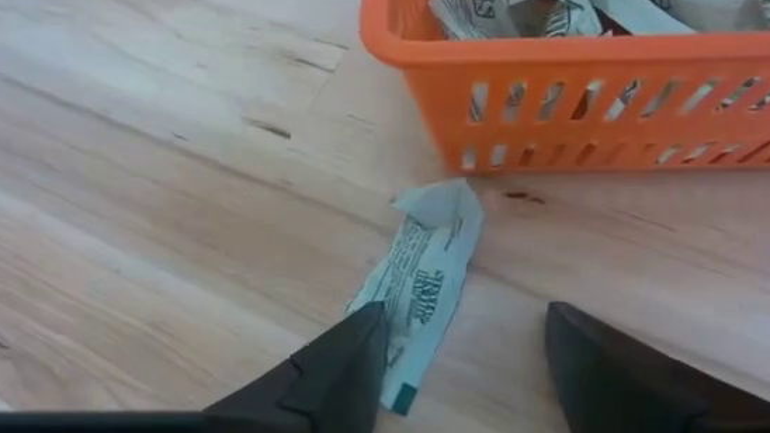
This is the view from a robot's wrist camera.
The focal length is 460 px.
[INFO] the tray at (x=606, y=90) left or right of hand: Right
